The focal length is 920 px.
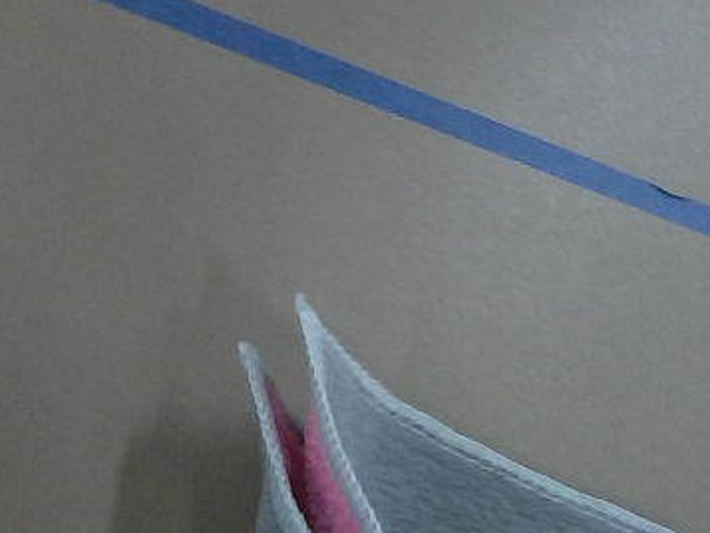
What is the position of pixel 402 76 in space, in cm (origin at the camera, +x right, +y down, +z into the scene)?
(1.4, -5.4, 26.8)

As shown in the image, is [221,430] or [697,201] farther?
[697,201]

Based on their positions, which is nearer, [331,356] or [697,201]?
[331,356]

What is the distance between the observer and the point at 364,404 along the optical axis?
22.6 centimetres

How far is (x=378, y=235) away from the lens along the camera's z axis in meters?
0.25

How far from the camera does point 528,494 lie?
0.23 meters

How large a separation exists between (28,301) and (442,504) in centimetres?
11.0

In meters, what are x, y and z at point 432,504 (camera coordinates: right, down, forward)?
(0.019, 0.058, 0.223)

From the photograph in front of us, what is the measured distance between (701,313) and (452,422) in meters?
0.09

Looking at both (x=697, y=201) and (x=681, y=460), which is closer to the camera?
(x=681, y=460)

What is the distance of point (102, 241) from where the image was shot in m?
0.23

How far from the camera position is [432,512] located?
222 millimetres

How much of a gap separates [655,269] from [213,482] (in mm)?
144

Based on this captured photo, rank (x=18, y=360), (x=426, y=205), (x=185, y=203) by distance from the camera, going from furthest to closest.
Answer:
(x=426, y=205), (x=185, y=203), (x=18, y=360)

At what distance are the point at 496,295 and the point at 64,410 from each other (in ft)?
0.38

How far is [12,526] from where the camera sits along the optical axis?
20.4cm

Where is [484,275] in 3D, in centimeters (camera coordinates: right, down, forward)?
(3.6, 0.3, 25.6)

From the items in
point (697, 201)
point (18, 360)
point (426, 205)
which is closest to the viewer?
point (18, 360)

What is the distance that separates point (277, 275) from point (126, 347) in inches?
1.65

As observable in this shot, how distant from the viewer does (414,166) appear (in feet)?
0.85

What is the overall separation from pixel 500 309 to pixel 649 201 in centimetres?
6.4

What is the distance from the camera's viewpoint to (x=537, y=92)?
280 millimetres

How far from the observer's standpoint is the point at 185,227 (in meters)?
0.24
